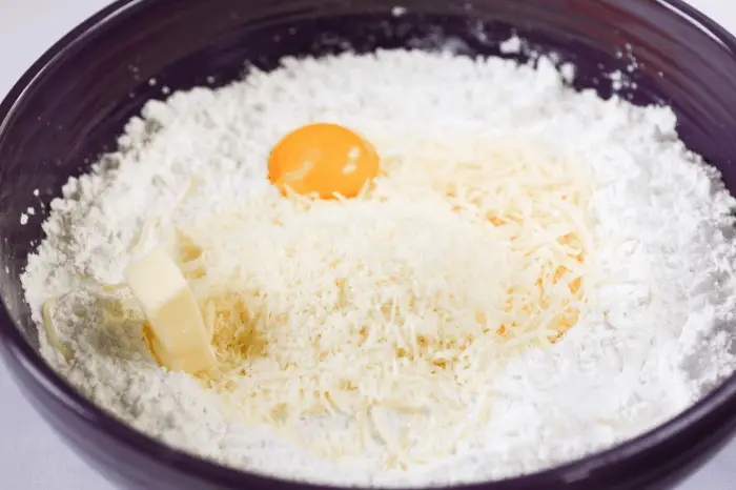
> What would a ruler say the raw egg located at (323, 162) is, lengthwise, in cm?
4.0
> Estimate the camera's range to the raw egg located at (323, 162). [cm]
48.3
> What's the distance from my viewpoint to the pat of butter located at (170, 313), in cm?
40.5
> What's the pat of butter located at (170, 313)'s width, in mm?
15
